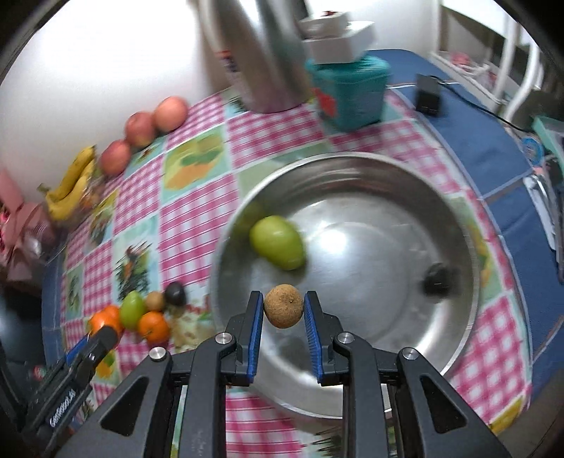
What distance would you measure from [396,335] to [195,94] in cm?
51.7

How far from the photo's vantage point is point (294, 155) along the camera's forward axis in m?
0.243

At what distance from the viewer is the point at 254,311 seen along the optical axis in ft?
0.330

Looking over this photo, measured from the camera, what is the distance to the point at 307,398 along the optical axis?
0.464 feet

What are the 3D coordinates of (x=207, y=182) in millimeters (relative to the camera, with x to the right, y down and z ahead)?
(-97, -79, 265)

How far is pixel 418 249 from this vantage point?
0.567 feet

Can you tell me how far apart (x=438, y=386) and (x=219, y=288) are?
0.173m

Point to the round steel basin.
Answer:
[469, 247]

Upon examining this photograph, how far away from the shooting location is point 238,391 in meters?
0.172

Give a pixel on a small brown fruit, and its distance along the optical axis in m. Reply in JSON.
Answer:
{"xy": [284, 311], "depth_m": 0.122}

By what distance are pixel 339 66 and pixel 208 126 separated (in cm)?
23.8

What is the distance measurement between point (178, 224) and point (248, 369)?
9.15 inches

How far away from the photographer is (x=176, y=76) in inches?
11.75

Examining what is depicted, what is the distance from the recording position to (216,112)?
1.072 ft

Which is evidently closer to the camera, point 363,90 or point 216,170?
point 363,90

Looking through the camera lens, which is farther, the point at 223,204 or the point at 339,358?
the point at 223,204

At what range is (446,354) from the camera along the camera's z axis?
11.7cm

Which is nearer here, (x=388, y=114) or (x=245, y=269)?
(x=245, y=269)

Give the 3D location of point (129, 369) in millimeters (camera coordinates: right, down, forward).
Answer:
(-211, 177, 207)
